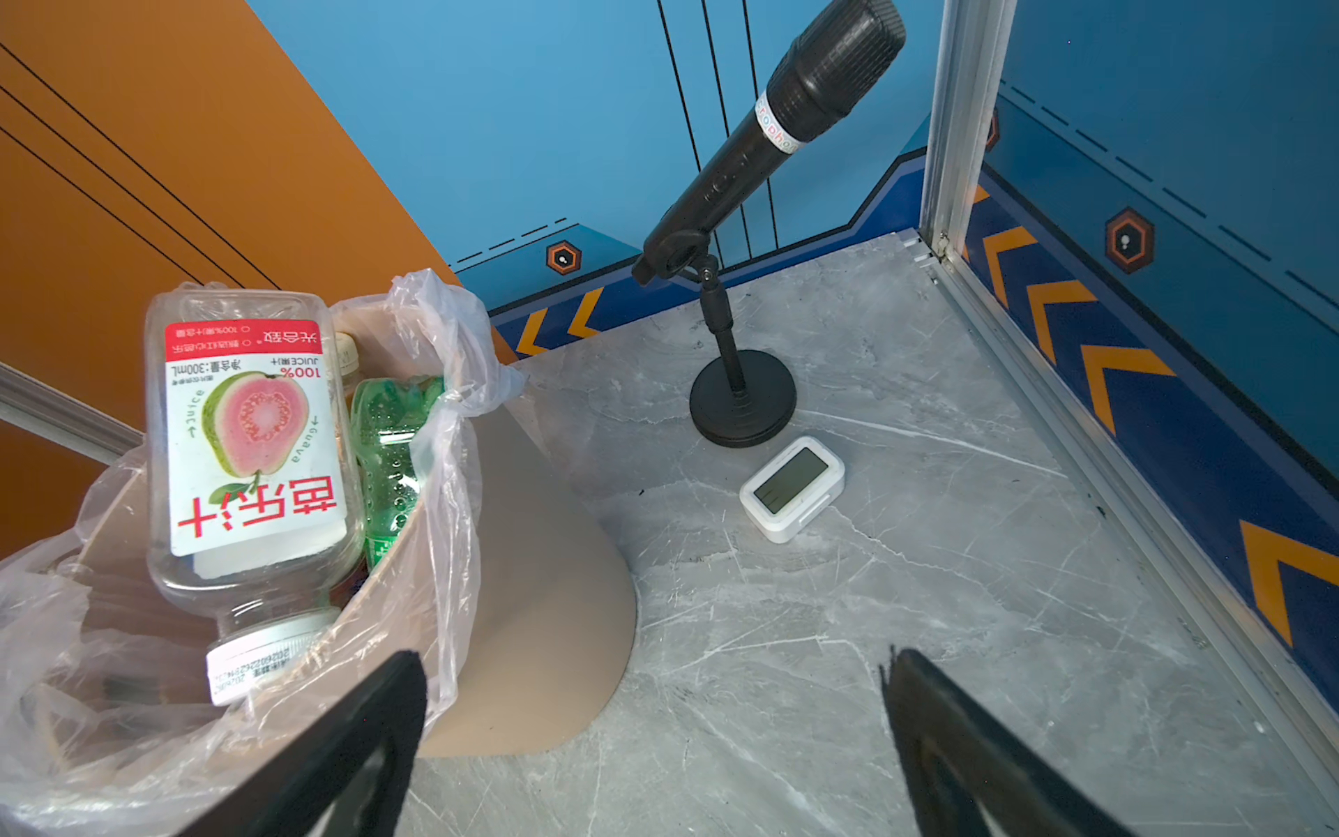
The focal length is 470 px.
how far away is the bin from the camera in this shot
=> About 29.5 centimetres from the camera.
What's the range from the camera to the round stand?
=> It's roughly 49.6 centimetres from the lens.
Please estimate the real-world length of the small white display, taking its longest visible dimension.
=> Probably 9.0 centimetres.
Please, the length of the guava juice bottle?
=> It measures roughly 15.4 centimetres.
